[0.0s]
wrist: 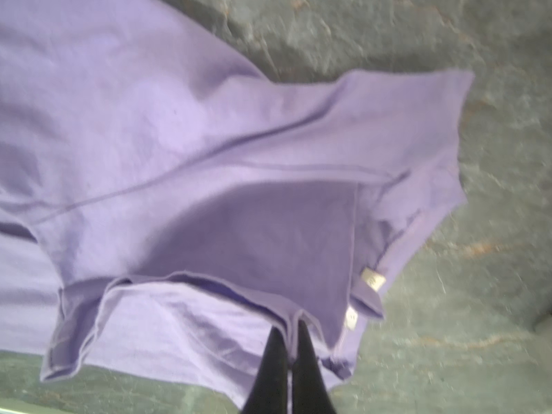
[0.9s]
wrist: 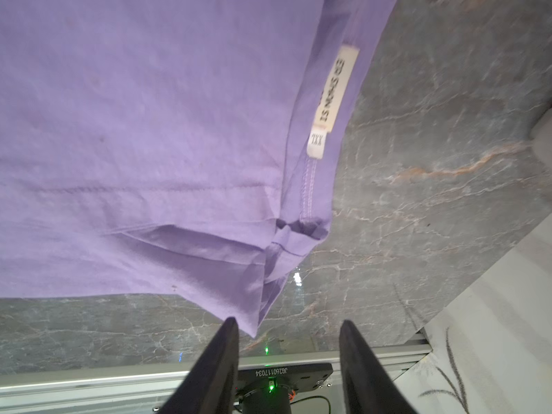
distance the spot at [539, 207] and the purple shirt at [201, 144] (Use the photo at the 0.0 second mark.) About 8.9 inches.
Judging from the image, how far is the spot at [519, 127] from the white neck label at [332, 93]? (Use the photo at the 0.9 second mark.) About 6.2 inches.
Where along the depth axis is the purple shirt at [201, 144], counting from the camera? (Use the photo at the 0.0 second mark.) About 4.9 inches.
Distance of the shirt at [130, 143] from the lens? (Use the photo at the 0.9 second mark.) About 4.6 inches.
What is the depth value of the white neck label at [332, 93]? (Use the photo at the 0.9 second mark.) About 4.9 inches.
